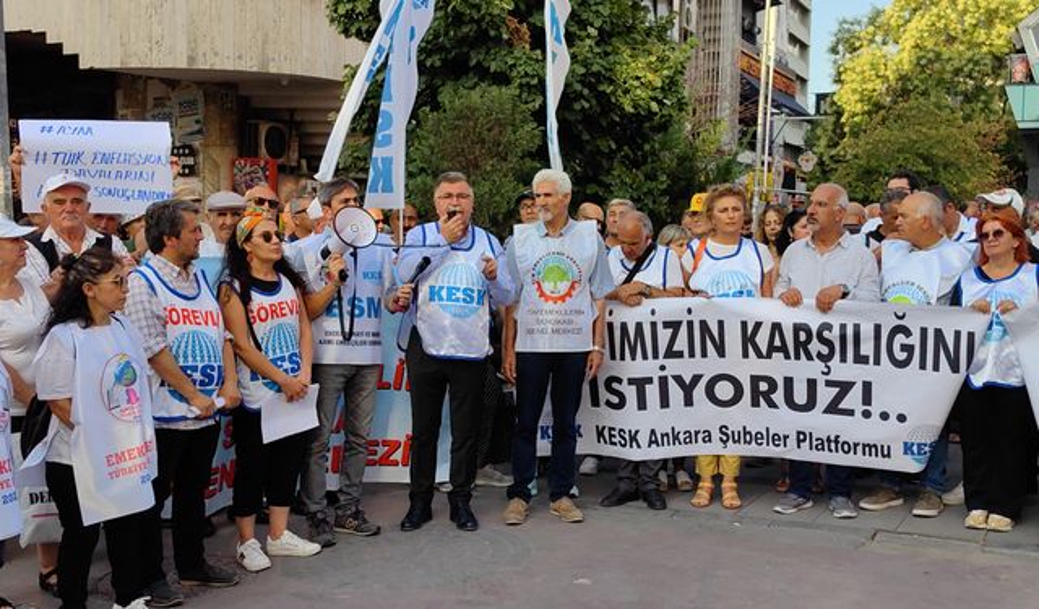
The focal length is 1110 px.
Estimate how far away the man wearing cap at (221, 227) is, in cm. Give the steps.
Endpoints: (226, 190), (219, 257)
Real span ≈ 38.2 cm
Apparent span = √((226 − 219)² + (257 − 190)²) = 67 px
Distance = focal length × real span ÷ apparent span = 1110 × 38.2 ÷ 67 = 632.9 cm
